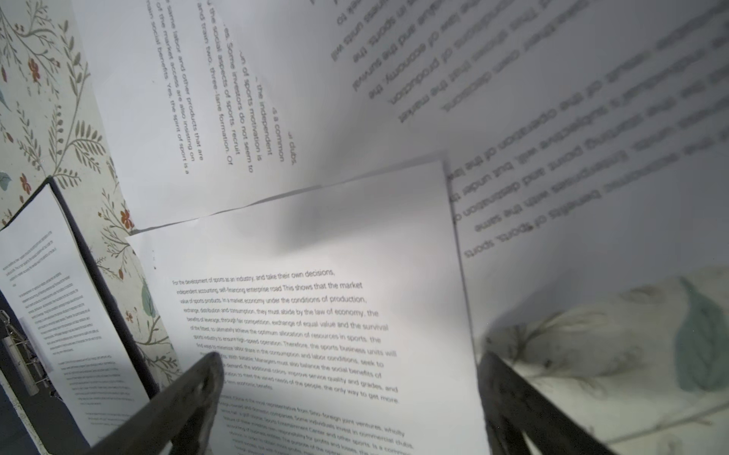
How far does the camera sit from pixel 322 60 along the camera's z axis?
96 mm

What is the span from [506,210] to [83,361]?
407 mm

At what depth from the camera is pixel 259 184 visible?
12.2 cm

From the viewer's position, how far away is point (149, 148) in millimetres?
147

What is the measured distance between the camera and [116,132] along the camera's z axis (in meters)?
0.155

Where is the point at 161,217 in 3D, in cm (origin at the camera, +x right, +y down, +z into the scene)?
(-11.8, -0.2, 15.8)

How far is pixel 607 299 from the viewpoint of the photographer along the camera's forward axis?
8.0 centimetres

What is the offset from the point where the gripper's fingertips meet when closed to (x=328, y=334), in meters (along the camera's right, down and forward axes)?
(-0.011, 0.003, 0.035)

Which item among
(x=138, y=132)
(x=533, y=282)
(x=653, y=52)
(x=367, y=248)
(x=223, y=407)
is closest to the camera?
(x=653, y=52)

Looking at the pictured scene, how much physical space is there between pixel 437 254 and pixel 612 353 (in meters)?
0.061

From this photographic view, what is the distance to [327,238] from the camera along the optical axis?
115 mm

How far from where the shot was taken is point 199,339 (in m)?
0.176

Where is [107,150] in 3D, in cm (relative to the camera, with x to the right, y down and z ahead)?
(-15.8, -4.3, 16.5)

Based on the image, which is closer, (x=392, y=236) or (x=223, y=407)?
(x=392, y=236)

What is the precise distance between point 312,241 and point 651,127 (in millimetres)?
114

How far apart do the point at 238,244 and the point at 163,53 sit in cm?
9.6

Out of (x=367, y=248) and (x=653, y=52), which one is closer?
(x=653, y=52)

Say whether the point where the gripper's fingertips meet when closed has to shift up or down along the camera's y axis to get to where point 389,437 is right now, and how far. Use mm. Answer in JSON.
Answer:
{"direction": "down", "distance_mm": 53}

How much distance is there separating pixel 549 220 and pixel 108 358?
1.162 ft

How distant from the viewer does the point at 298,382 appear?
147mm

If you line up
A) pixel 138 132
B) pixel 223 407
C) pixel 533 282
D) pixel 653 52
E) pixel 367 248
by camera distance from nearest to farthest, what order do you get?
1. pixel 653 52
2. pixel 533 282
3. pixel 367 248
4. pixel 138 132
5. pixel 223 407

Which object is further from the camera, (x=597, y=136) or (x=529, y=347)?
(x=529, y=347)

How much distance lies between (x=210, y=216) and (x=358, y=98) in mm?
102

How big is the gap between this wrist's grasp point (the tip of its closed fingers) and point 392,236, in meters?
0.049

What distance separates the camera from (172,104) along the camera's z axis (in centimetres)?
13.1

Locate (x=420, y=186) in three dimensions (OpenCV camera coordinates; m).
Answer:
(0.025, -0.012, 0.093)

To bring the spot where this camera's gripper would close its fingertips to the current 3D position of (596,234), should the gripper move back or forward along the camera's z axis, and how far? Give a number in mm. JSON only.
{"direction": "back", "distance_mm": 17}
